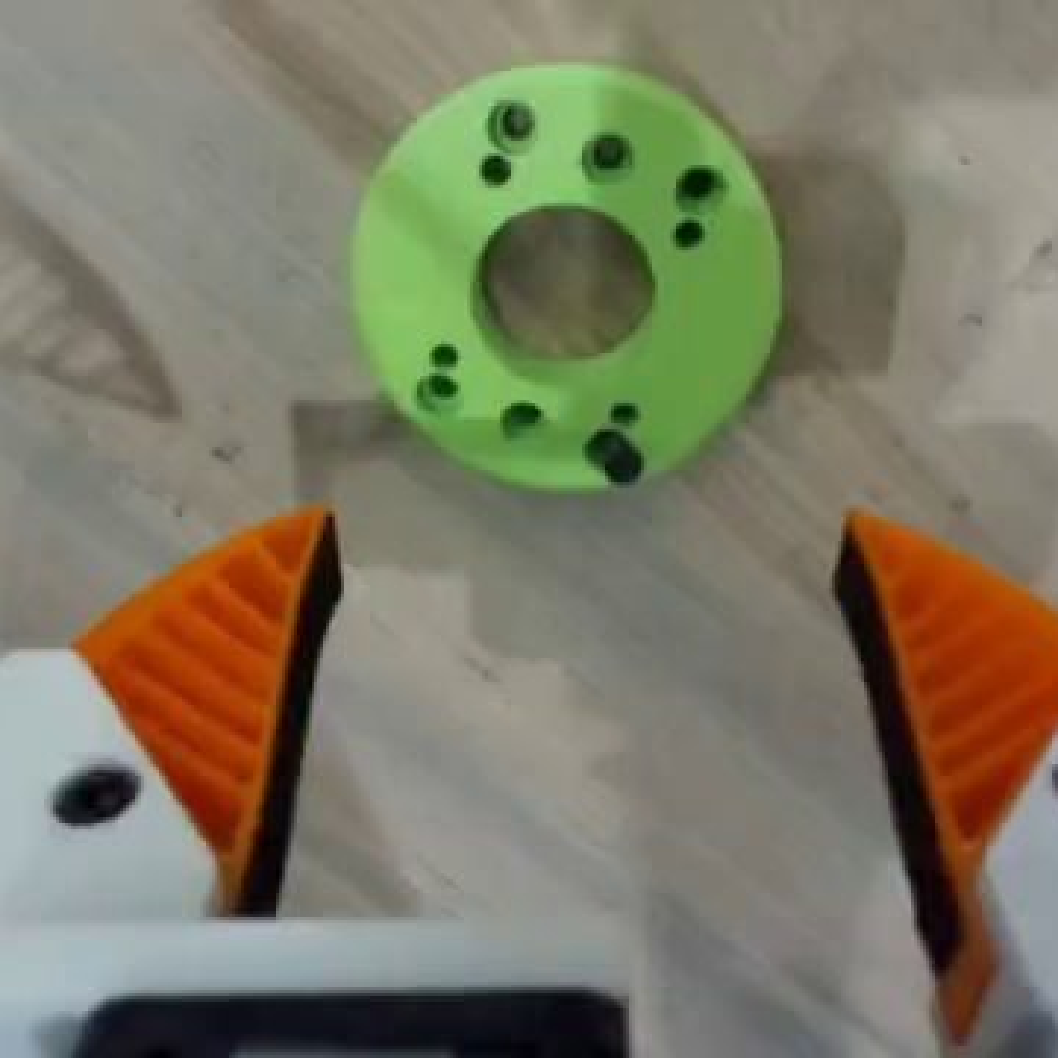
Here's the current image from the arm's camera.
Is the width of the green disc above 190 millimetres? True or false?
false
